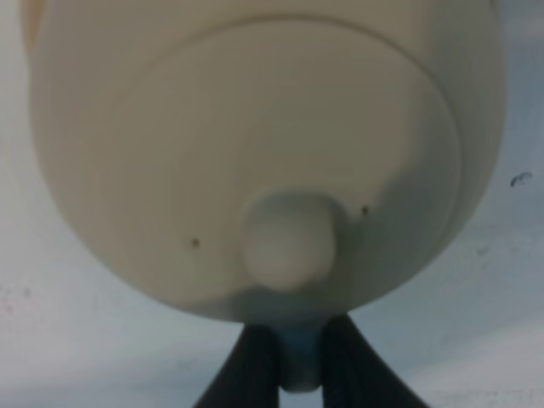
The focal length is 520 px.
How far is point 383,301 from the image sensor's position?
0.203 m

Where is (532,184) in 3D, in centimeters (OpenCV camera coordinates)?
(8.5, -0.7, 17.2)

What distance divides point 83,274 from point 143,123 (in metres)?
0.113

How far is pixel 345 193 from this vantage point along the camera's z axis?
0.299ft

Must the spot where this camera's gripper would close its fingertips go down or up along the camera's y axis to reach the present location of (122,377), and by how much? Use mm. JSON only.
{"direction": "down", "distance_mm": 44}

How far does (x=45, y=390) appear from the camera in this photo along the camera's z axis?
0.225 metres

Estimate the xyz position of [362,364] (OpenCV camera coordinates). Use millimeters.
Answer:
(15, 28, 91)

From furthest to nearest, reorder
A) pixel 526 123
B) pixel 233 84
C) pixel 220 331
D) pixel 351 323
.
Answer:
pixel 220 331 > pixel 526 123 > pixel 351 323 > pixel 233 84

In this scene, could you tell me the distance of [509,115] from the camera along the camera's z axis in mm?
155

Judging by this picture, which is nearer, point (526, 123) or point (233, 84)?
point (233, 84)

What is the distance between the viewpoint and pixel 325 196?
91 mm

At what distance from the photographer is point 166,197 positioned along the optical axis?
92 mm

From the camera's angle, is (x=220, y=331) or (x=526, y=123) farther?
(x=220, y=331)

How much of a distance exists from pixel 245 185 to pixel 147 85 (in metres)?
0.023

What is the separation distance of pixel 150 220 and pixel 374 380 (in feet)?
0.157

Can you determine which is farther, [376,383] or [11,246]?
[11,246]

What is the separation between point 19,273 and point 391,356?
152 millimetres

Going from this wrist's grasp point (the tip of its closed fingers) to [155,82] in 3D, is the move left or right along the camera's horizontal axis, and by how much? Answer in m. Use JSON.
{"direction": "left", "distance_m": 0.022}

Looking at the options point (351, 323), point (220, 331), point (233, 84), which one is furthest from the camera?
point (220, 331)

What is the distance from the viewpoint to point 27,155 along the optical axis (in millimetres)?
152

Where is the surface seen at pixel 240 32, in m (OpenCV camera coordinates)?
(-0.005, -0.026, 0.080)

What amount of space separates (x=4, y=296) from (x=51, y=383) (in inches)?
2.17

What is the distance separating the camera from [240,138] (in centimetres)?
8.6

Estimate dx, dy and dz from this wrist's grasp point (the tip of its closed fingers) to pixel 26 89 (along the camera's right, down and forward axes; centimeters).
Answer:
(-6.9, -6.1, 2.0)

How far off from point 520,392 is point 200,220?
0.226m

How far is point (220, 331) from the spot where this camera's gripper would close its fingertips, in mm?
94

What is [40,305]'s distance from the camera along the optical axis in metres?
0.192
